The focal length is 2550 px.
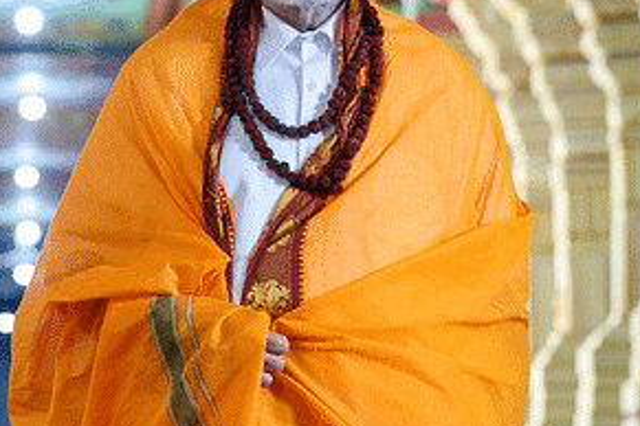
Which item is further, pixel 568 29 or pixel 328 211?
pixel 568 29

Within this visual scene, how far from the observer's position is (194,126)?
13.5ft

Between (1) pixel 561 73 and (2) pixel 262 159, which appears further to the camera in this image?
(1) pixel 561 73

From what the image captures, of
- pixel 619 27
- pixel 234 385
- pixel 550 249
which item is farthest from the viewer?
pixel 550 249

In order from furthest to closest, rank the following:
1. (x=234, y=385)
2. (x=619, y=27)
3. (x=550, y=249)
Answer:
1. (x=550, y=249)
2. (x=619, y=27)
3. (x=234, y=385)

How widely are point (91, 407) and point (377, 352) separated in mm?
467

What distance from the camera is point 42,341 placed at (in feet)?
13.5

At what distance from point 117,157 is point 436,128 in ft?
1.70

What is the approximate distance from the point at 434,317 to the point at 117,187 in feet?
1.85

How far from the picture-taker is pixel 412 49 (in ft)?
13.9

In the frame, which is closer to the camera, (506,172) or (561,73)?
(506,172)

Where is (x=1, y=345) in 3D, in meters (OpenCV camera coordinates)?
(-4.88, 2.03, 38.87)

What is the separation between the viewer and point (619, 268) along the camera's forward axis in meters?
9.82

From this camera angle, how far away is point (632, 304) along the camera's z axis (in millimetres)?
9894

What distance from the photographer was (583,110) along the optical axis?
35.3ft

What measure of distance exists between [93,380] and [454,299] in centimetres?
58

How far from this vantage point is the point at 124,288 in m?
3.95

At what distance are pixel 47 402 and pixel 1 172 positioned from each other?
23.4 m

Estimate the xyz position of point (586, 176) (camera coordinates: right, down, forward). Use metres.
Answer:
(1.13, -0.15, 10.82)

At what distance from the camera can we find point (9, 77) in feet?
74.7

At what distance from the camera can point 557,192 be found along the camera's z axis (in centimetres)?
1090

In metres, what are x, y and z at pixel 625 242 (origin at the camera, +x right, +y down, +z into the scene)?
(1.17, 0.11, 9.75)

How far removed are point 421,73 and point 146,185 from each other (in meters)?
0.50
